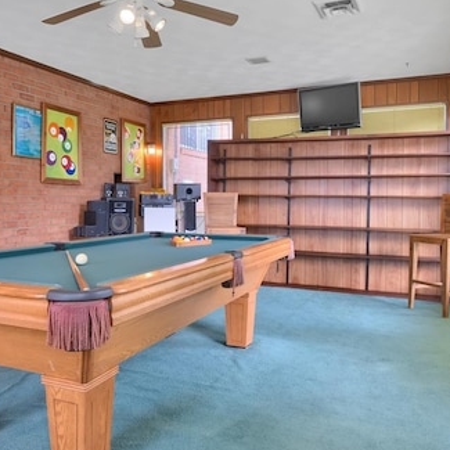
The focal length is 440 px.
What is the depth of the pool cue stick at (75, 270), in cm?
168.6
